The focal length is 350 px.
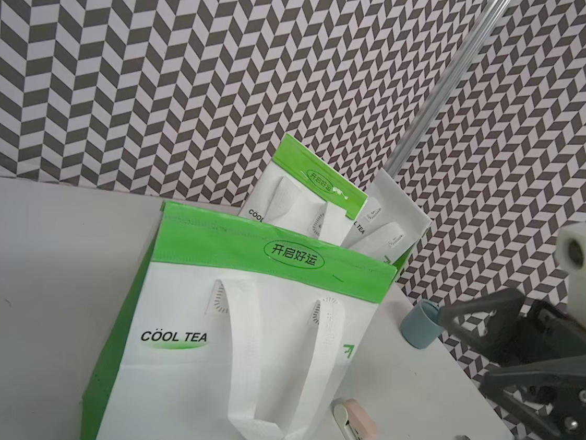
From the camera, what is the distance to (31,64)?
0.499m

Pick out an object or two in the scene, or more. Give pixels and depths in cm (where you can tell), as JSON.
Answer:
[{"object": "green-and-white bag", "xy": [225, 361]}, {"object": "pinkish-white stapler", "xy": [354, 424], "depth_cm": 45.1}, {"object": "grey-blue cup", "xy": [421, 323], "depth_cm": 65.7}]

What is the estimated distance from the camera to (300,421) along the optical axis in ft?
0.927

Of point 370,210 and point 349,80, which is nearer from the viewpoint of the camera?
point 370,210

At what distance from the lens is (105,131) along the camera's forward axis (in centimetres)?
58.2

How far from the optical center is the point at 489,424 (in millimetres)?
614

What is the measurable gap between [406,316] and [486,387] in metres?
0.500

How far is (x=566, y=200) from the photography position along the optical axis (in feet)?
2.132

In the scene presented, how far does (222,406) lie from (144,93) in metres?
0.468

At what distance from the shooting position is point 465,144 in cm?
81.1

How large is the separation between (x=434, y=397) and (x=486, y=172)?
18.68 inches

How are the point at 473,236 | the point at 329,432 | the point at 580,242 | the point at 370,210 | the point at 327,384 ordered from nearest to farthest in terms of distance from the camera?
1. the point at 580,242
2. the point at 327,384
3. the point at 329,432
4. the point at 370,210
5. the point at 473,236

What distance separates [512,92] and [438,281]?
425 mm

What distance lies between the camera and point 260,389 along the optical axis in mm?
276

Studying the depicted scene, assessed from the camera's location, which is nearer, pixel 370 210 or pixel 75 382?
pixel 75 382

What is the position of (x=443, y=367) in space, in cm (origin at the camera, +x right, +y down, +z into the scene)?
(31.6, 28.7, 68.4)

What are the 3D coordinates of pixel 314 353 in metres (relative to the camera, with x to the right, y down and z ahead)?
(0.020, 0.104, 0.280)

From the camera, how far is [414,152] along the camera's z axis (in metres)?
0.909
